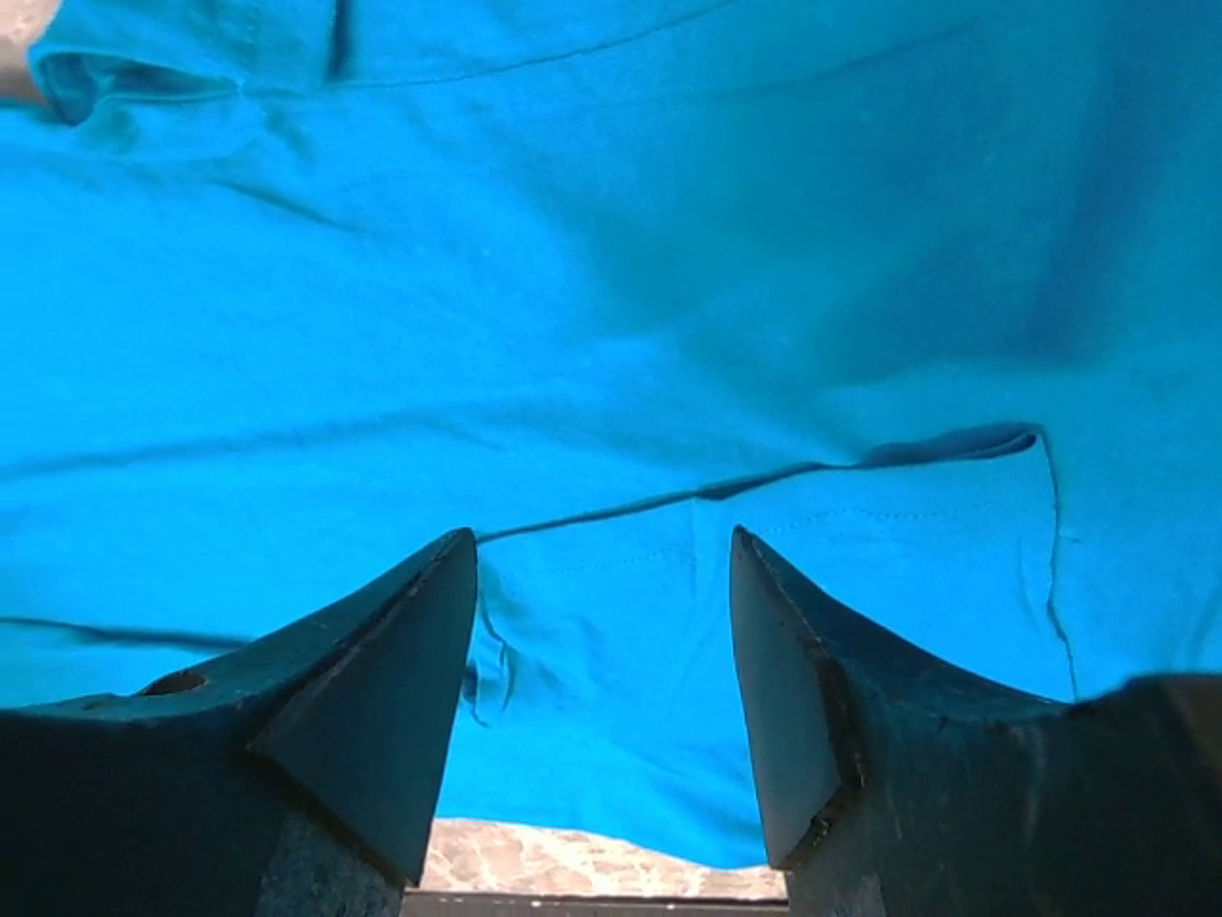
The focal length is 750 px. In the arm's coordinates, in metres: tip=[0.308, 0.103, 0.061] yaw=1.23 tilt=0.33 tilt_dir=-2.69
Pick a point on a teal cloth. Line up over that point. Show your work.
Teal cloth: at (375, 276)
Where the gripper would land: (652, 418)
Gap right in the image ≈ -0.067 m
Gap up in the image ≈ 0.031 m
Image right, in the arm's axes = (cos(yaw), sin(yaw)) = (cos(1.23), sin(1.23)) = (0.334, 0.942)
Image up, in the arm's axes = (-sin(yaw), cos(yaw)) = (-0.942, 0.334)
Move = gap right * image right + gap up * image up = -0.067 * (0.334, 0.942) + 0.031 * (-0.942, 0.334) = (-0.052, -0.053) m
Goal = tip + move = (0.308, 0.103) + (-0.052, -0.053) = (0.256, 0.050) m
Distance to move = sqrt((-0.052)^2 + (-0.053)^2) = 0.074 m
Lined up before the move (within 0.02 m)? 0.074 >= 0.02, so no
